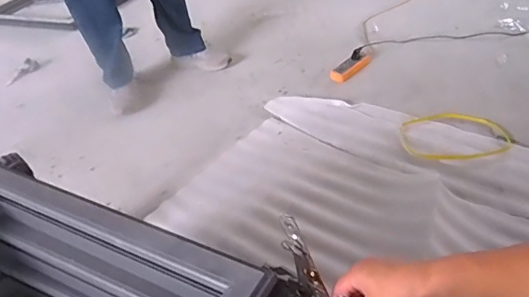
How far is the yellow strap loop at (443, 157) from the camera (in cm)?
130.8
